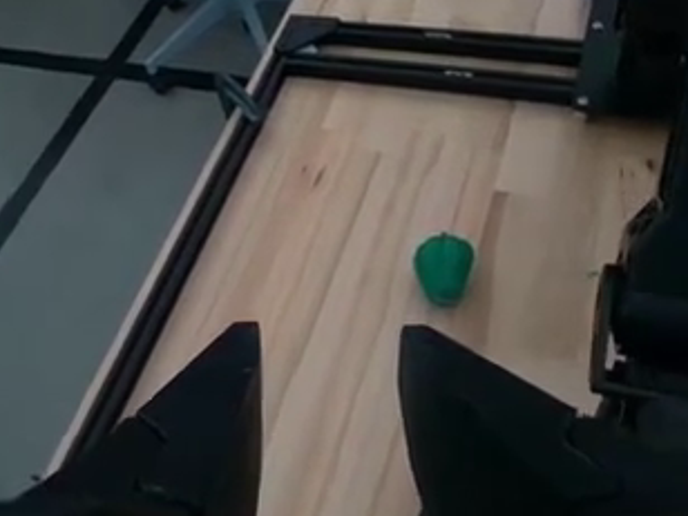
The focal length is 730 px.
Which is closer to the camera if you compare the spot at pixel (48, 340) and the spot at pixel (501, 86)?
a. the spot at pixel (48, 340) b. the spot at pixel (501, 86)
b

Tell me the distance from the viewpoint to the spot at pixel (432, 275).
a. 0.92 meters b. 0.61 meters
b

Estimate the distance from the camera to the spot at pixel (74, 211).
a. 1.85 meters b. 2.95 meters c. 4.70 meters
a

Determine the distance from the spot at pixel (130, 81) to the spot at pixel (501, 86).
a. 1.64 meters b. 3.39 meters
a

